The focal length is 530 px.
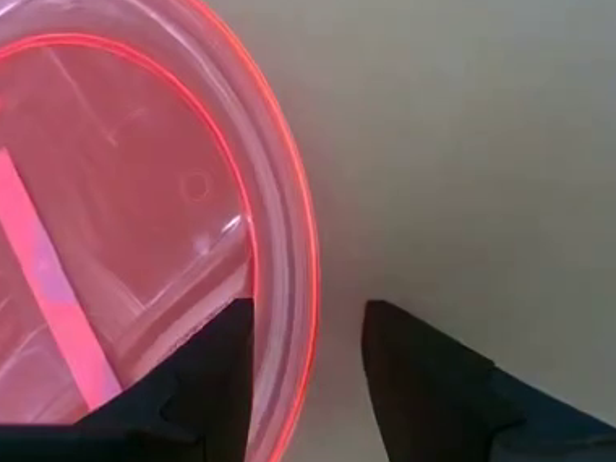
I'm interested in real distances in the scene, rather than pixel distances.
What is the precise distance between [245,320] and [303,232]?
0.03 metres

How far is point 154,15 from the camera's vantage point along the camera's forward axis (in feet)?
0.38

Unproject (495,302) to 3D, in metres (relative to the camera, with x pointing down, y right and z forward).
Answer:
(0.013, 0.034, 0.099)

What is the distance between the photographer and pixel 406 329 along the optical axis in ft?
0.30

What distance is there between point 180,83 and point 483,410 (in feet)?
0.30

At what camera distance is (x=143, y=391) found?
2.55 inches

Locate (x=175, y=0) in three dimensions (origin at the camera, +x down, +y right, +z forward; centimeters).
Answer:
(-5.1, -3.0, 11.4)

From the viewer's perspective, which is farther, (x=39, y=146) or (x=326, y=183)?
(x=39, y=146)

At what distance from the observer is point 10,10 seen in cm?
13.0

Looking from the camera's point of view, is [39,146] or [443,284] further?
[39,146]

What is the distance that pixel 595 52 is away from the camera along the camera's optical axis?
9.3 cm

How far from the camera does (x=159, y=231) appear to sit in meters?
0.12

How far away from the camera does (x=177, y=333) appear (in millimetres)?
117

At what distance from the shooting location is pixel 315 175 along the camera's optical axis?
107mm

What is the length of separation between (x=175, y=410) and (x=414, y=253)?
0.189 ft

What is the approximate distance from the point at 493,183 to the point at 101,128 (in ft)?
0.29

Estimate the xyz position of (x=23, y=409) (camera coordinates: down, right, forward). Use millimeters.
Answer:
(46, -73, 129)

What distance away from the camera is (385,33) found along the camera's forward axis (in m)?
0.10

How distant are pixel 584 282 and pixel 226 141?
7.4cm

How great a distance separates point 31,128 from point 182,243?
2.10 inches
